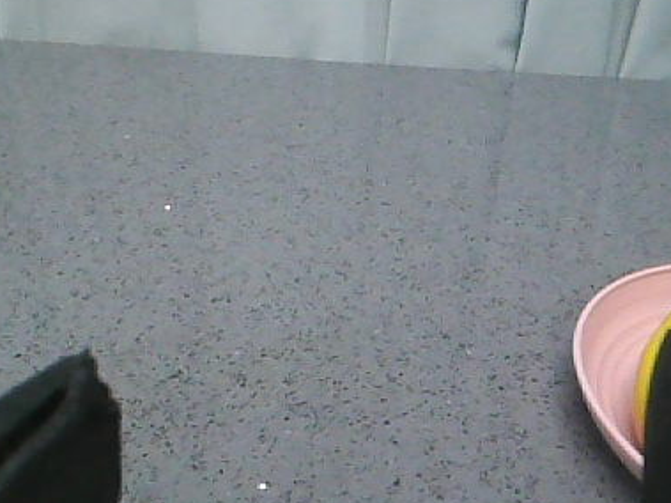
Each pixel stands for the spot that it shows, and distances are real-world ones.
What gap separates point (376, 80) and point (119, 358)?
15.76 inches

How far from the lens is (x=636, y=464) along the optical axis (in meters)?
0.31

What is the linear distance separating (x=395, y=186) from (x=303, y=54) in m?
0.27

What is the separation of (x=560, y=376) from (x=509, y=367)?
24 millimetres

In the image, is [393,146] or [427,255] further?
[393,146]

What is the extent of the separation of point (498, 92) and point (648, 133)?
129mm

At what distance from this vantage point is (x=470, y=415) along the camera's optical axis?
36.7cm

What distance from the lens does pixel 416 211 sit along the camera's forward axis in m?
0.53

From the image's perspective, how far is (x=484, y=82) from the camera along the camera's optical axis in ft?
2.41

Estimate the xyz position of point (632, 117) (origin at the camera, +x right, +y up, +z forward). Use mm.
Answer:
(238, 107, 679)

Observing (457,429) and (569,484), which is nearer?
(569,484)

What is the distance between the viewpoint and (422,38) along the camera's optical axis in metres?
0.76

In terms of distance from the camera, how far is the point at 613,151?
2.028ft

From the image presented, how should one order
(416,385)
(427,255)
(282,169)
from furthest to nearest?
(282,169) → (427,255) → (416,385)

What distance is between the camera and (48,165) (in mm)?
551

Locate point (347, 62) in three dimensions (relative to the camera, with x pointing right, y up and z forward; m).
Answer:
(0.011, 0.169, 0.776)

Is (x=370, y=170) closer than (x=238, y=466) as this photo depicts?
No

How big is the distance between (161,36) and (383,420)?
51.3 cm

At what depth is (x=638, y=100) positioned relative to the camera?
0.72 meters

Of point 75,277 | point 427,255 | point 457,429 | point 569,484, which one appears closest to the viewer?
point 569,484

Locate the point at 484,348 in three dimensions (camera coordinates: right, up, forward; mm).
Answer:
(70, -46, 408)

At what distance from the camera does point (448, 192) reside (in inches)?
21.59

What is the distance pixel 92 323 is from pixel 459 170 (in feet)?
0.88
